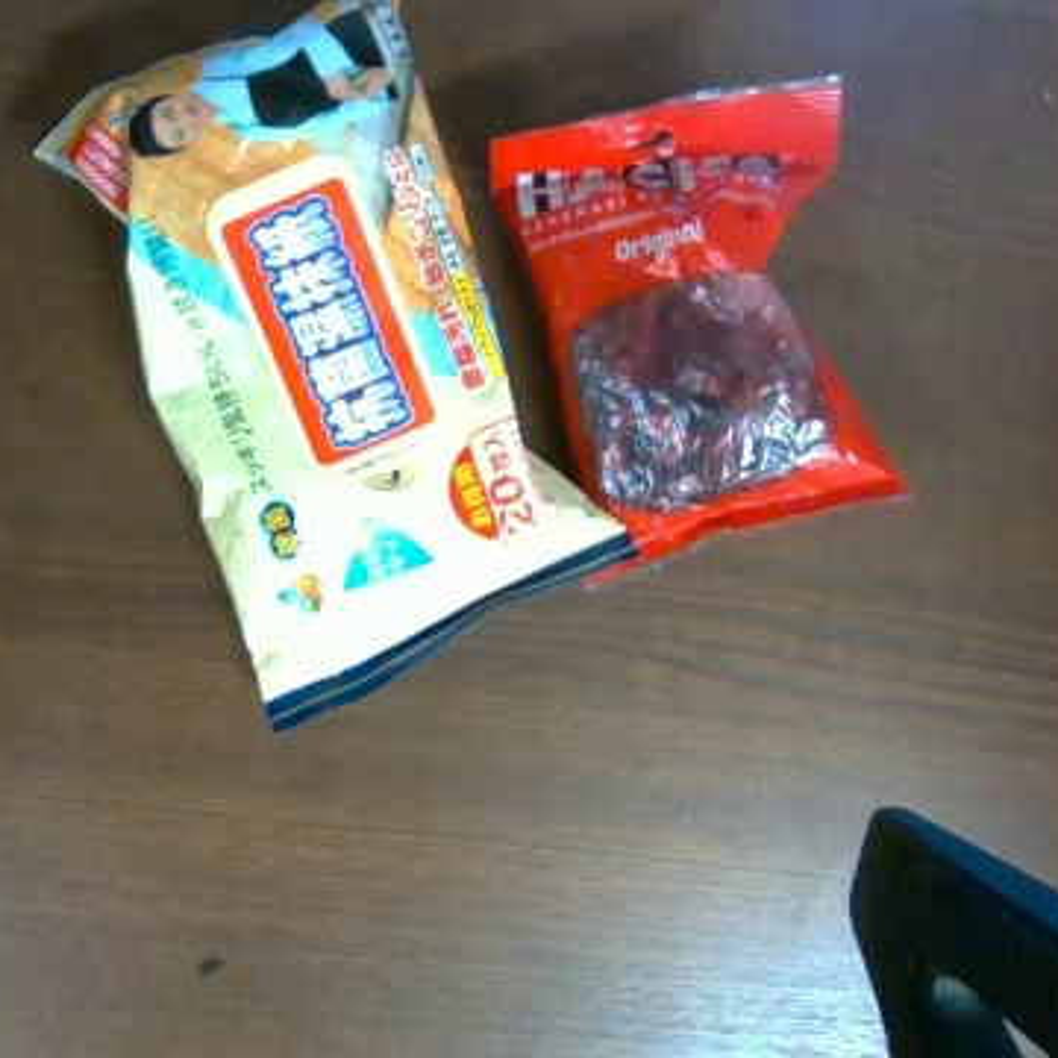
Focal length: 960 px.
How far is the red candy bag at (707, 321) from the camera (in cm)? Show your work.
Real size ≈ 14.4 cm
Endpoints: (659, 103), (752, 524)
Size in the image = √((752 - 659)² + (524 - 103)²) = 431 px
Distance = focal length · real size / size in the image = 960 · 14.4 / 431 = 32.1 cm
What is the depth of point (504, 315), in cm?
35.3
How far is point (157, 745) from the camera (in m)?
0.339
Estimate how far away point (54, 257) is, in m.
0.337
